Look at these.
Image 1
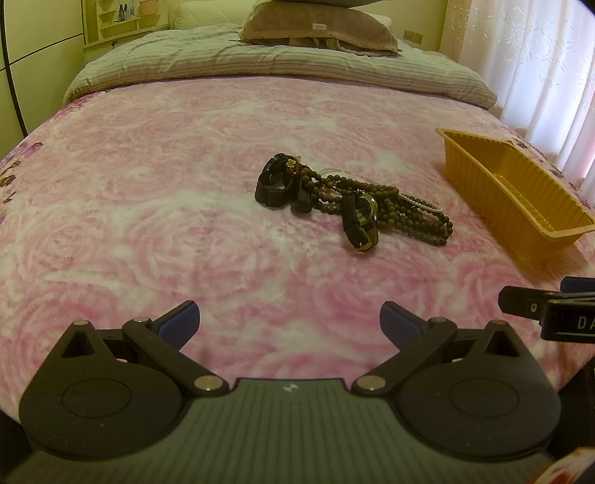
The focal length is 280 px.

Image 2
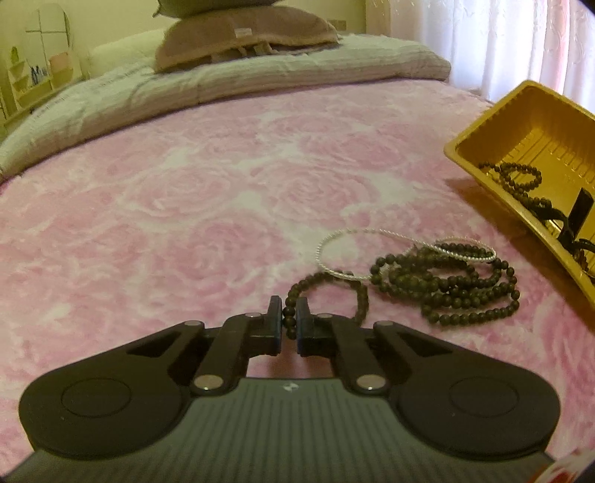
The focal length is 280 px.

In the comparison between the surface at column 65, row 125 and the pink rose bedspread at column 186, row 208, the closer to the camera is the pink rose bedspread at column 186, row 208.
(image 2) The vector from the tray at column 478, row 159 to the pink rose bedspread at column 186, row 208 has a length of 35.7cm.
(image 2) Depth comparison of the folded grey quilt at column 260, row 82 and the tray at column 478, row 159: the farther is the folded grey quilt.
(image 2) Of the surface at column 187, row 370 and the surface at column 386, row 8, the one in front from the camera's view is the surface at column 187, row 370.
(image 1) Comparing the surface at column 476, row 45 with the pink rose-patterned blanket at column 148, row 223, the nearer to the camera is the pink rose-patterned blanket at column 148, row 223.
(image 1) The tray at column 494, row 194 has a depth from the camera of 28.2cm.
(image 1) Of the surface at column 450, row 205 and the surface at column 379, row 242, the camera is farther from the surface at column 450, row 205.
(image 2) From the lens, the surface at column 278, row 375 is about 14.5cm away.
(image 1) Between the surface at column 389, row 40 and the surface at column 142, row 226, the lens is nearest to the surface at column 142, row 226.
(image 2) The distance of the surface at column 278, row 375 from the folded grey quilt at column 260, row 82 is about 61.0cm.
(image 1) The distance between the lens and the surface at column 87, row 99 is 56.9cm.
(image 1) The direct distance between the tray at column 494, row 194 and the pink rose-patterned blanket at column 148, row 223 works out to 40.8cm.
